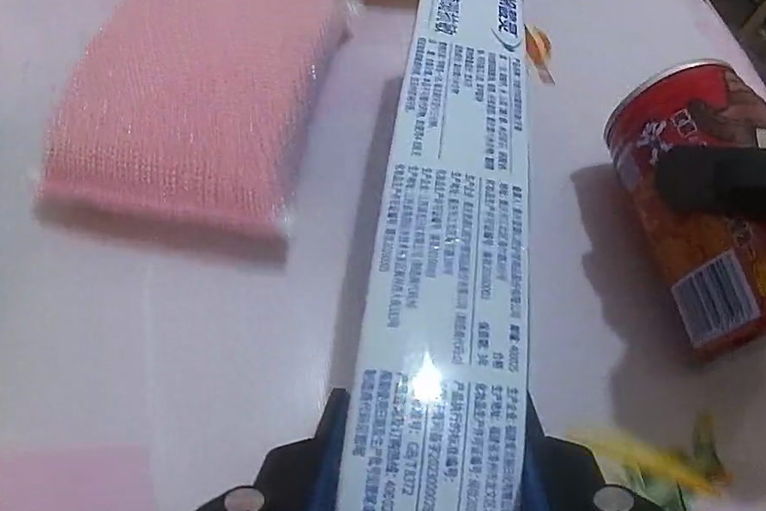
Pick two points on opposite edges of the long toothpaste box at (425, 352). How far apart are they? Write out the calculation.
Actual size ≈ 3.2 cm
Endpoints: (359, 346), (527, 363)
Apparent size = √((527 - 359)² + (363 - 346)²) = 169 px
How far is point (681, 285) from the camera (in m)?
0.16
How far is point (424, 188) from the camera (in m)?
0.12
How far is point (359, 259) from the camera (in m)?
0.16
